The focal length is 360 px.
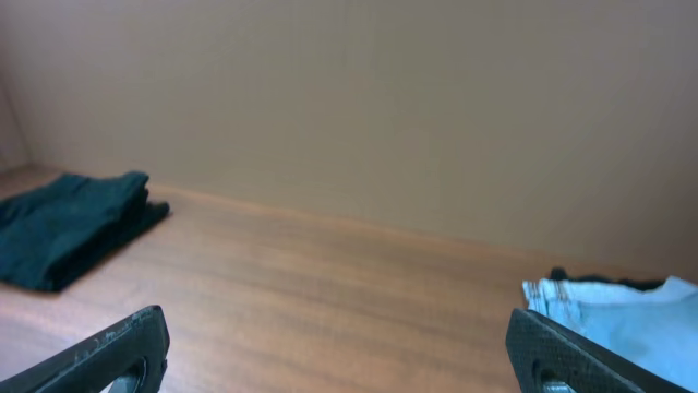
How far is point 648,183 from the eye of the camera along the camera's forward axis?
496 millimetres

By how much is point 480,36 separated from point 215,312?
50.6 centimetres

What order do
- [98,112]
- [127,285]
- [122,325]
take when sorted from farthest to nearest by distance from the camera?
[98,112] > [127,285] > [122,325]

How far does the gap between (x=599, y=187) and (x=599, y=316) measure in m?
0.197

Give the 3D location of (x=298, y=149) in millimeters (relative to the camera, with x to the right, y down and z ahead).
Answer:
(-86, -84, 642)

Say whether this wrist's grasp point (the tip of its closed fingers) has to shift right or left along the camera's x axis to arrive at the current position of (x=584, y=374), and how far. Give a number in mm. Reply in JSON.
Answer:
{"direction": "right", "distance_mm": 46}

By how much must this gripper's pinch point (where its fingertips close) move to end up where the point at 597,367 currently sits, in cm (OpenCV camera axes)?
(4.6, -0.3, -3.1)

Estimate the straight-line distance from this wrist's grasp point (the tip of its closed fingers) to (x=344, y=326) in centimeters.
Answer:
36.3

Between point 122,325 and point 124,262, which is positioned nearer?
point 122,325

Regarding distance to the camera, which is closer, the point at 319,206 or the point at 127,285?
the point at 127,285

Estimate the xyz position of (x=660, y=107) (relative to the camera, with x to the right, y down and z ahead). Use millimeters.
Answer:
(407, -113, 453)

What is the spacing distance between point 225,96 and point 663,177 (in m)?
0.694

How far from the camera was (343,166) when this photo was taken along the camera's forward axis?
24.84 inches

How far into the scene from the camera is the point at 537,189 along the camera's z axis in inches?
21.52

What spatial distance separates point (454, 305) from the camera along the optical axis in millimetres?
476

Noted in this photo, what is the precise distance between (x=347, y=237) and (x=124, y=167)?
1.811ft

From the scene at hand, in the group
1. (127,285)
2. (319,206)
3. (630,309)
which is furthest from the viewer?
(319,206)

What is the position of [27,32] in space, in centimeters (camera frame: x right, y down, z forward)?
(-64.3, -33.0, 71.0)

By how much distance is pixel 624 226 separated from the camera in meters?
0.531

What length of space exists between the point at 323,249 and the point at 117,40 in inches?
21.57

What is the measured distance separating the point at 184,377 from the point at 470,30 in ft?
1.792

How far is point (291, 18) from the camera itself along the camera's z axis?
542mm

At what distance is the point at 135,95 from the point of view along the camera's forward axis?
0.699 meters

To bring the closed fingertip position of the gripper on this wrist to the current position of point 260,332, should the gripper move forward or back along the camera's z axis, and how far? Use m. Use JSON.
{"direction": "forward", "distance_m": 0.329}

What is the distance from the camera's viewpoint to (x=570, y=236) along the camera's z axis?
0.563 metres

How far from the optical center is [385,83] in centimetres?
54.4

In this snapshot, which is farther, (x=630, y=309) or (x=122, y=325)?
(x=630, y=309)
